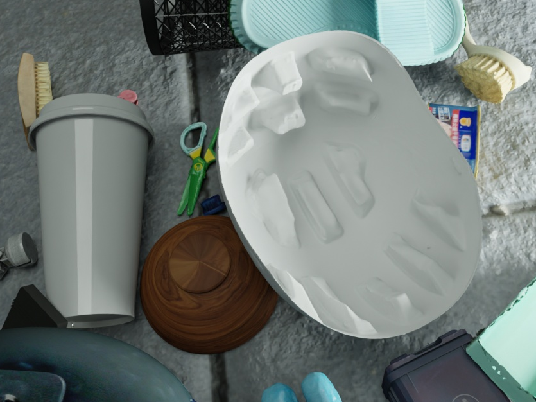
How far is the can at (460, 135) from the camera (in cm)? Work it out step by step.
Edge pixels: (427, 104), (477, 175)
Real size parallel to the image plane ≈ 9.6 cm
Size in pixels = sqrt((477 - 427)^2 + (175 - 104)^2) = 87 px
Focal length ≈ 590 px
Depth = focal length * real size / size in pixels = 590 * 9.6 / 87 = 65.1 cm
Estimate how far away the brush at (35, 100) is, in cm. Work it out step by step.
Edge pixels: (22, 54), (32, 147)
Real size parallel to the image plane ≈ 11.5 cm
Size in pixels = sqrt((32 - 22)^2 + (147 - 54)^2) = 94 px
Depth = focal length * real size / size in pixels = 590 * 11.5 / 94 = 72.2 cm
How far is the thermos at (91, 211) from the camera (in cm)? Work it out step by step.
Edge pixels: (91, 92), (91, 327)
Real size parallel to the image plane ≈ 24.4 cm
Size in pixels = 327 - 92 = 235 px
Depth = focal length * real size / size in pixels = 590 * 24.4 / 235 = 61.3 cm
